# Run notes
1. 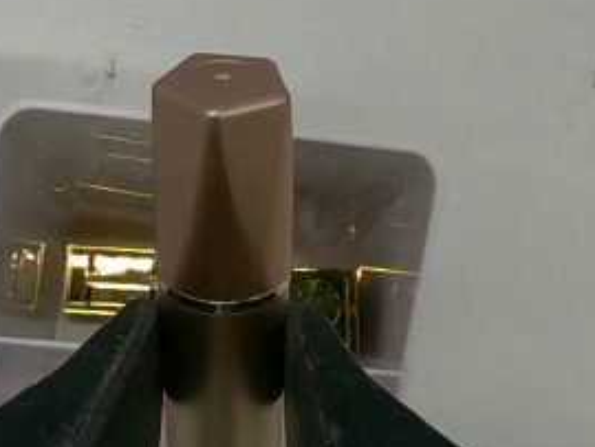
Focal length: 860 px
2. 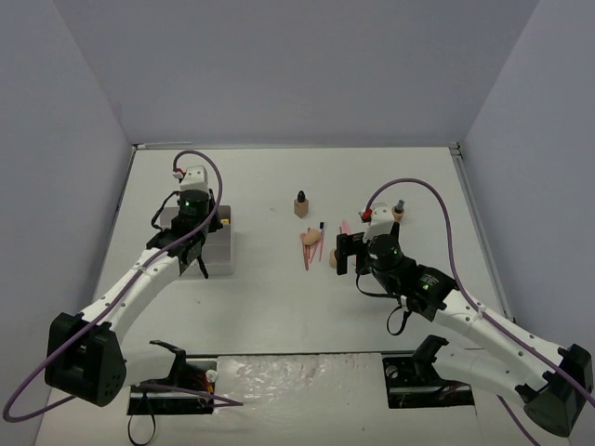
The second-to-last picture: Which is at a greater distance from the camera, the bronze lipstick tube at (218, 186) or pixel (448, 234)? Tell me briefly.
I'd go with pixel (448, 234).

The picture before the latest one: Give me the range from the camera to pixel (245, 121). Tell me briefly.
Close to 115 millimeters.

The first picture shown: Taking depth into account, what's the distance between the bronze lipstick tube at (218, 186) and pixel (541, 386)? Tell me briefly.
Close to 229 millimeters.

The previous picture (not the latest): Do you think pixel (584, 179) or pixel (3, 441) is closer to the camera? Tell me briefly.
It looks like pixel (3, 441) is nearer.

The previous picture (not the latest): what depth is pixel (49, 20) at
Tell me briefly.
The camera is 313 millimeters from pixel (49, 20).

